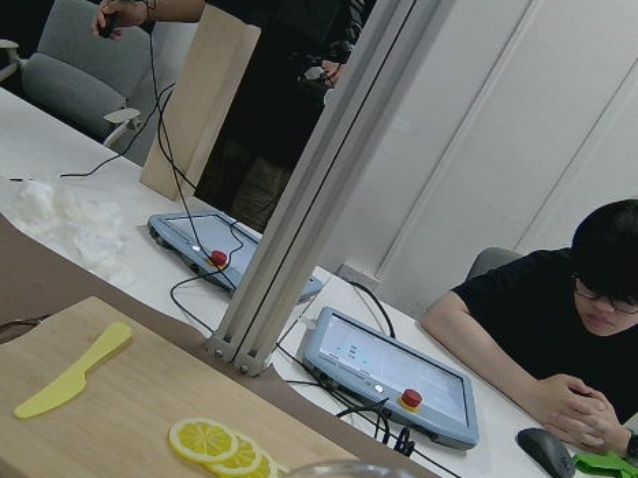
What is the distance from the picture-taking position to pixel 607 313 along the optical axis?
3.973ft

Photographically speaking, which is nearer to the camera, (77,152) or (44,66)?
(77,152)

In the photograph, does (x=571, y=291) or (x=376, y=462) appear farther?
(x=571, y=291)

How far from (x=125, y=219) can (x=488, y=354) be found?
2.431 feet

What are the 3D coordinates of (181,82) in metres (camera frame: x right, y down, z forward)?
(-0.280, -0.317, 1.288)

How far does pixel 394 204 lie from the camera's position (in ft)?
8.374

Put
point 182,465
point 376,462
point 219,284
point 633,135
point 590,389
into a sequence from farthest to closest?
point 633,135 → point 590,389 → point 219,284 → point 376,462 → point 182,465

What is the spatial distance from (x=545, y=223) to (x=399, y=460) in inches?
77.04

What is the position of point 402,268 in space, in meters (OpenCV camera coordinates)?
(0.343, 0.122, 2.612)

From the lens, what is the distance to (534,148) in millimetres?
2392

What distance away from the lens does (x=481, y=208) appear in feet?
8.160

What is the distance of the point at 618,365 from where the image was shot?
127.8 cm

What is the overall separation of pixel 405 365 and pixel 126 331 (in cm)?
58.6

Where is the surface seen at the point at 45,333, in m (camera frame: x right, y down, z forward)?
(-0.250, 0.087, 0.568)

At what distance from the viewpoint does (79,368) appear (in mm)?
541

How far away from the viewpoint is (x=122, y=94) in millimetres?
2420

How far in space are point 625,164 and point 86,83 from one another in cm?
200.5

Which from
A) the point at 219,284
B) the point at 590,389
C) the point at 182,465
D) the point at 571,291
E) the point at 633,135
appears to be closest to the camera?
the point at 182,465

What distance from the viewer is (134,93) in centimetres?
243.1

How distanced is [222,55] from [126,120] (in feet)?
3.509

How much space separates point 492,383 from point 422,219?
1356 millimetres

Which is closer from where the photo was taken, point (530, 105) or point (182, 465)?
point (182, 465)

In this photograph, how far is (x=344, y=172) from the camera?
0.609 metres
